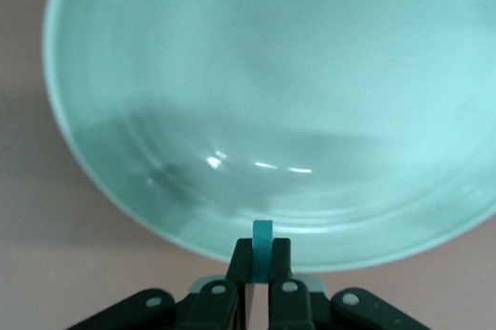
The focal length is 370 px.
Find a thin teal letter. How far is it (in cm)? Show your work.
Position in the image: (261, 239)
Edges: (263, 221), (263, 283)
Size in the image = 283 - 221 = 62 px
Physical size: about 2.4 cm
Distance from the camera = focal length * physical size / size in the image = 370 * 2.4 / 62 = 14.3 cm
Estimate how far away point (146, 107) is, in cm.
14.7
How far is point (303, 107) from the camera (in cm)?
15.6
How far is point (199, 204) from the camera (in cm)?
18.0
